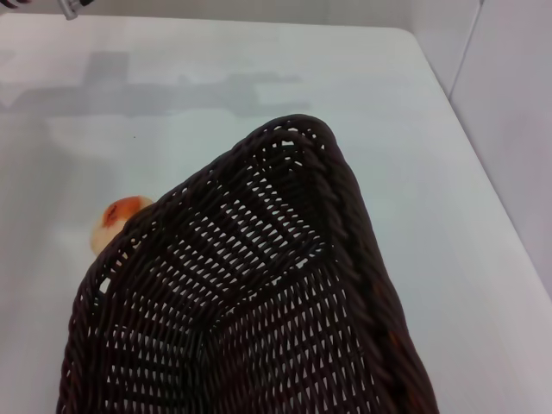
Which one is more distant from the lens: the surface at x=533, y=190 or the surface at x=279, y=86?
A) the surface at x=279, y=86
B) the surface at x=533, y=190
A
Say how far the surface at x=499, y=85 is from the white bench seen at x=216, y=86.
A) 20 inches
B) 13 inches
B
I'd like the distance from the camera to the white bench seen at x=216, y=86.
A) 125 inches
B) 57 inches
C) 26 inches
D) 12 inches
C
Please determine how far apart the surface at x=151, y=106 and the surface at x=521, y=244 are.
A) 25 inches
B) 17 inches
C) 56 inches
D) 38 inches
B
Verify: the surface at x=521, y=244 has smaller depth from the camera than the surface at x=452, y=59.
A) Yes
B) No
A
